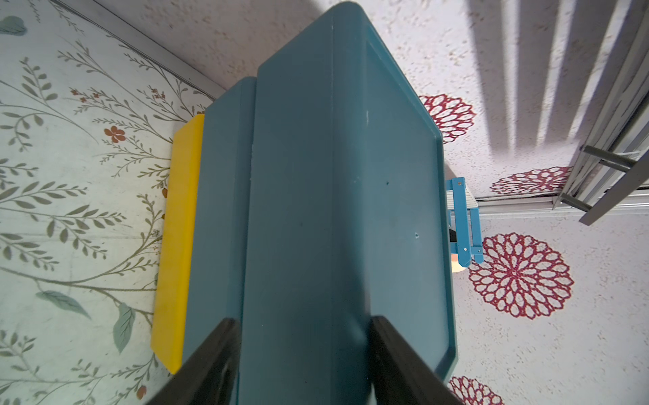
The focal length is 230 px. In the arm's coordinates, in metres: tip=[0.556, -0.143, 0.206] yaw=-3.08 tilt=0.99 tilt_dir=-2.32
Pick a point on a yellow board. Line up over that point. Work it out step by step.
Yellow board: pixel (170, 313)
Spot straight below the gripper: (308, 328)
Error right in the image ≈ -0.008 m
Error up in the image ≈ -0.021 m, after correcting for the viewing angle (in raw pixels, the point is above the landing spot)
Image right, in the arm's axes = (cos(yaw), sin(yaw)) = (cos(-3.08), sin(-3.08)) = (-0.998, -0.062)
Image up, in the arm's axes = (-sin(yaw), cos(yaw)) = (0.062, -0.998)
Move = error right · image right + error up · image up = -0.008 · (-0.998, -0.062) + (-0.021) · (0.062, -0.998) = (0.007, 0.021) m
New position = tip + move = (0.556, -0.143) + (0.007, 0.021) = (0.563, -0.122) m
Distance to move = √(0.007² + 0.021²) = 0.022 m
Lined up before the move (within 0.02 m)? 0.022 ≥ 0.02, so no
